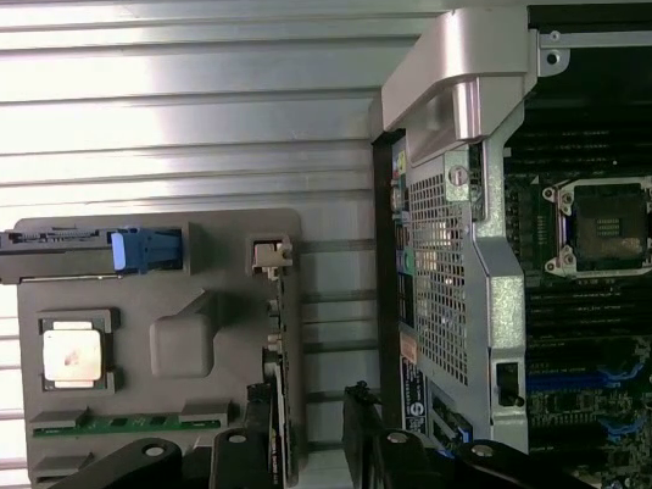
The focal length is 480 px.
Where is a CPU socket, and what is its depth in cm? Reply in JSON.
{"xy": [609, 234], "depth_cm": 36.3}
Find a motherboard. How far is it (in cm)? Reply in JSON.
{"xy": [590, 179], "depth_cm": 36.1}
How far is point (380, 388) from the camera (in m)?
0.382
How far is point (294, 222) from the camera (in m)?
0.372
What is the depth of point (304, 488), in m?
0.383
